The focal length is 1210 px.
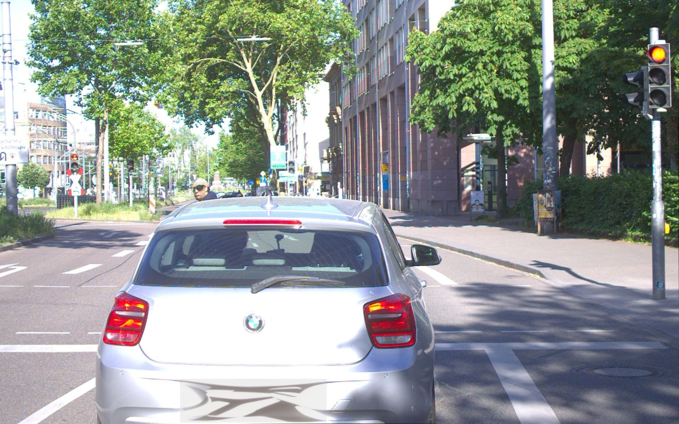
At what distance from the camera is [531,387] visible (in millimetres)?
9101

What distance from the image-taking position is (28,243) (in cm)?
3026

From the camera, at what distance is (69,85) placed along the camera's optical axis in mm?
61558

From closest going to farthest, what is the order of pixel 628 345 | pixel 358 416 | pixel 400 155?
pixel 358 416
pixel 628 345
pixel 400 155

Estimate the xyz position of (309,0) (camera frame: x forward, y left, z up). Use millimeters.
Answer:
(75934, 1702, 12886)

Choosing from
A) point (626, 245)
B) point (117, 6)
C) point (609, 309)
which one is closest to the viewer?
point (609, 309)

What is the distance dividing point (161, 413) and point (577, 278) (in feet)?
48.5

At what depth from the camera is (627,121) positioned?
1430 inches

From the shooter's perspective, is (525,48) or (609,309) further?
(525,48)

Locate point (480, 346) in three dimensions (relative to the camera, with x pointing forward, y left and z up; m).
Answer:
(11.47, -1.36, -1.30)

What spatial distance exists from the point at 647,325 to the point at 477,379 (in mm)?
4672

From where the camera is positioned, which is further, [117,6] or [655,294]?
[117,6]

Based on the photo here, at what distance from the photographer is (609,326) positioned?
13.2 m

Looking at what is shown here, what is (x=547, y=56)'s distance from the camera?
37121mm

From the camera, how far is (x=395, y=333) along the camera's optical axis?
5919mm

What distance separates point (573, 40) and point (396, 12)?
4118 centimetres

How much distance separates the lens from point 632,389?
9130mm

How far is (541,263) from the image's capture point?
22.6 meters

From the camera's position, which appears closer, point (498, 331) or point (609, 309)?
point (498, 331)

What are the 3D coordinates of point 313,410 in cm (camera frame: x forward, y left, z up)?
(588, 11, -98)

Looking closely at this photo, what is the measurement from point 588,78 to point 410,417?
31.9 metres

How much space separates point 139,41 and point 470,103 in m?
24.5

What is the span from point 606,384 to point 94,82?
2152 inches
